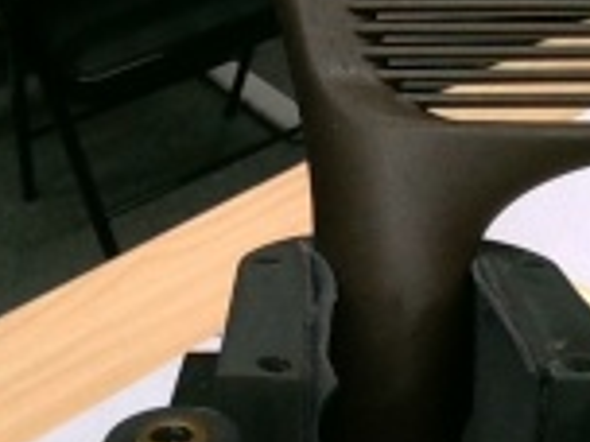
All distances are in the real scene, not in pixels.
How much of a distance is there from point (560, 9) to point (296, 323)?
4.8 cm

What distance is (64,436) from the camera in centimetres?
32.6

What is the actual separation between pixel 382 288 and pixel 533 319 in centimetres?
1.9

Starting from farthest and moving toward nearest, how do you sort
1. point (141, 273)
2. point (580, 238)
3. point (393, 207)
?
point (141, 273) → point (580, 238) → point (393, 207)

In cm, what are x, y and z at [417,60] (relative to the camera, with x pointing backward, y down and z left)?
(-10.1, -1.9, -1.4)

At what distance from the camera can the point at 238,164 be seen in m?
1.584

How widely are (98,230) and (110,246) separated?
0.113 feet

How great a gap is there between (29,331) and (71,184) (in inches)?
49.44

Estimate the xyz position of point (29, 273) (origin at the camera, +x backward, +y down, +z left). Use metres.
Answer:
(-1.428, 0.091, 0.443)

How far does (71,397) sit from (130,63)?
773 millimetres

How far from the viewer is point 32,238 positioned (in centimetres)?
150.1

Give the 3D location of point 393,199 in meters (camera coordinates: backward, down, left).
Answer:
(-0.097, -0.002, -0.011)

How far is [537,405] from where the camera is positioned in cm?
7.6

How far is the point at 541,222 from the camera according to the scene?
40.4 cm

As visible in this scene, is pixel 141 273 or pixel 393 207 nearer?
pixel 393 207

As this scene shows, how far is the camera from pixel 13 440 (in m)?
0.353

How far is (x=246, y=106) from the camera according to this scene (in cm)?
172.1

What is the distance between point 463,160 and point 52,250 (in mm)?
1443

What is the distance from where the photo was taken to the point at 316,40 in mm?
103

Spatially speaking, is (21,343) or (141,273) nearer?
(21,343)

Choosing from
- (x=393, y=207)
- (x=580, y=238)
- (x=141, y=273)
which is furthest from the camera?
(x=141, y=273)

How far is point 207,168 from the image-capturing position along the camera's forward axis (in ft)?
5.150
